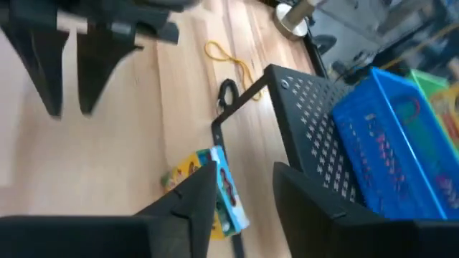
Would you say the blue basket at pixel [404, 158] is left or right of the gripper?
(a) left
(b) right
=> b
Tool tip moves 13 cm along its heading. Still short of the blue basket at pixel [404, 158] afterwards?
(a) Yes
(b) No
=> b
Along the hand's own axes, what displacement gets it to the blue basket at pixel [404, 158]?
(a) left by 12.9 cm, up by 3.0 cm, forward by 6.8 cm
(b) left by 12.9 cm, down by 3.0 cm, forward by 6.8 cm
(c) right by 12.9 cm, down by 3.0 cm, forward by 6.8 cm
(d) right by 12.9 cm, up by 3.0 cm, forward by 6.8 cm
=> c
